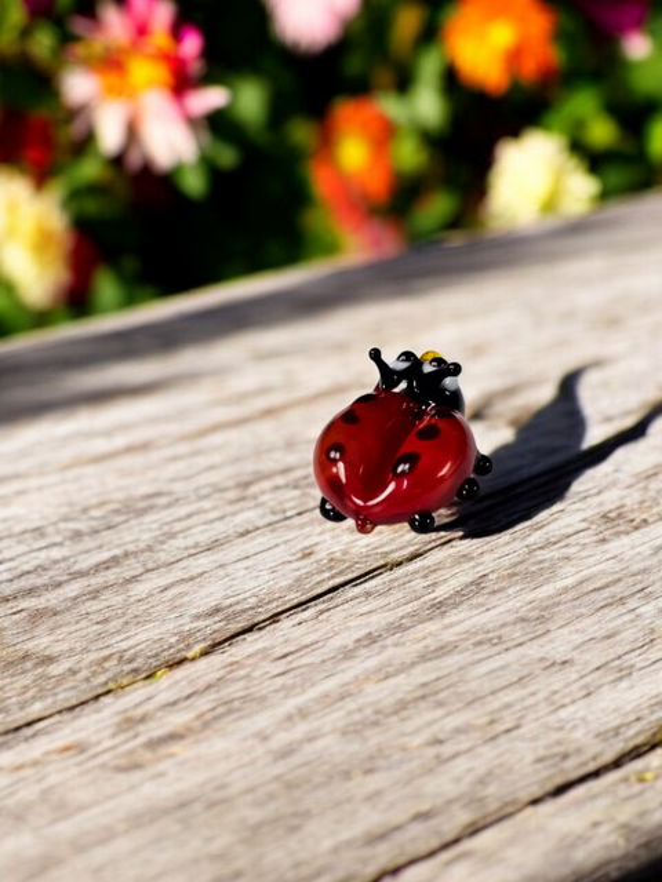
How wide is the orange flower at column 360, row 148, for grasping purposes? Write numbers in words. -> fifty-nine millimetres
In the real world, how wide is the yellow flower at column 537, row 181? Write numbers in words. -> fifty-four millimetres
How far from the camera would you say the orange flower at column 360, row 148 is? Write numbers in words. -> one thousand fifty-seven millimetres
